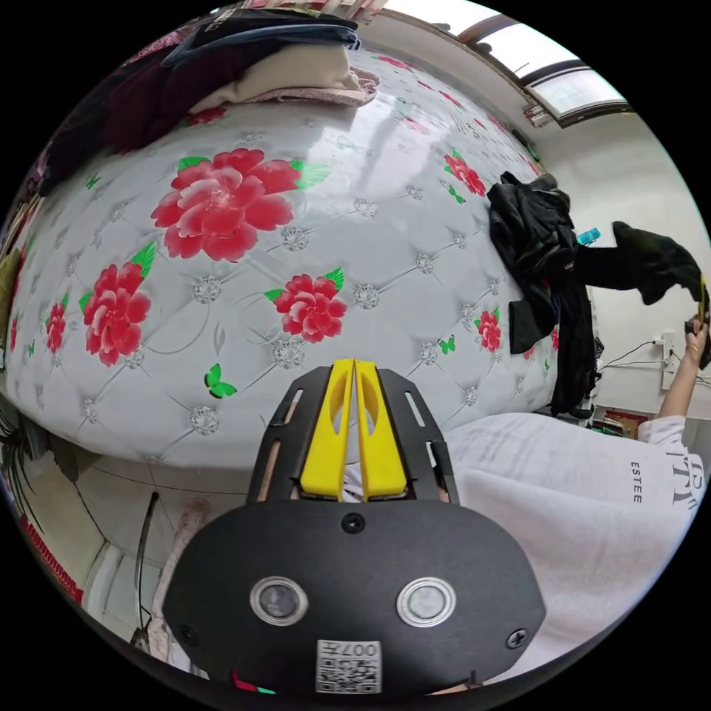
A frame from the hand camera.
Judging by eye, pixel (x=178, y=318) is 18.6 cm from the camera.
The distance between the lens and pixel (x=386, y=256) is 28.1 cm.
The real-world distance between pixel (x=386, y=256) and pixel (x=502, y=230) is approximately 35.1 cm.
The camera sees pixel (x=323, y=300) at a depth of 24.9 cm.
Pixel (x=431, y=393) is at a depth of 31.1 cm.
The depth at pixel (x=502, y=230) is 36.5 cm.
The depth of pixel (x=376, y=311) is 27.6 cm.
In the real scene, pixel (x=178, y=318) and pixel (x=431, y=393) are separated by 36.3 cm, point to point.
